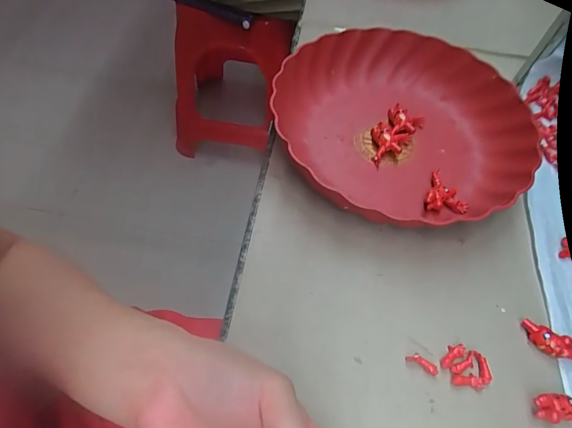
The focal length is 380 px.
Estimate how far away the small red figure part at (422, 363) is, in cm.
28.1
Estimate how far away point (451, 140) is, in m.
0.353
